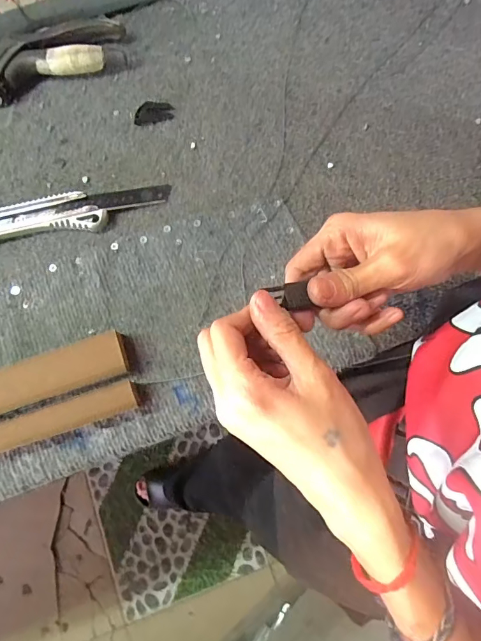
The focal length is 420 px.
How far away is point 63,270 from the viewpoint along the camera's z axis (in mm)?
362

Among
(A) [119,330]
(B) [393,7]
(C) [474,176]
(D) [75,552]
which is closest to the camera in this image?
(A) [119,330]

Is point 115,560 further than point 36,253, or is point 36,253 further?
point 115,560

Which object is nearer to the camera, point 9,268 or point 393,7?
point 9,268

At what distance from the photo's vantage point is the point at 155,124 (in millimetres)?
387

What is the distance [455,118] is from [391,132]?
66mm

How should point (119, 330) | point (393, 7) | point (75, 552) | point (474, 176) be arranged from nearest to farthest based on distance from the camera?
point (119, 330), point (474, 176), point (393, 7), point (75, 552)

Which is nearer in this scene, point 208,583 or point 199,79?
point 199,79

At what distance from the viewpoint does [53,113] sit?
0.387 meters

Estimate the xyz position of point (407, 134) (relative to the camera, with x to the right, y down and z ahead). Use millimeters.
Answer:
(157, -177, 395)

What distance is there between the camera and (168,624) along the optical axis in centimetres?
114.2

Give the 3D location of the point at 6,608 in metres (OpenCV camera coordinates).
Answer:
(-0.610, 0.746, 1.106)

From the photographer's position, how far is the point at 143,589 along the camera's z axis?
3.793ft

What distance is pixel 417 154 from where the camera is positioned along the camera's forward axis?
39.0 centimetres

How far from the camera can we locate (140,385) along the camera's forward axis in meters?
0.342

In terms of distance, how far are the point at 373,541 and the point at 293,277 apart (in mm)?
142

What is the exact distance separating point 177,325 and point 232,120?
20.2 centimetres

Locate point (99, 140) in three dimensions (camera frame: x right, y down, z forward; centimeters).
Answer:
(-13.3, -17.0, 38.2)

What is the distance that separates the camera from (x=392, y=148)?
391 mm

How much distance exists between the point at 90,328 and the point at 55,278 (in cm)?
5.7

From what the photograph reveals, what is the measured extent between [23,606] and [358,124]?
1.359 meters

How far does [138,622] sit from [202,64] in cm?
129.9

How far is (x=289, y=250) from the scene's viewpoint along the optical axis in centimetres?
36.7
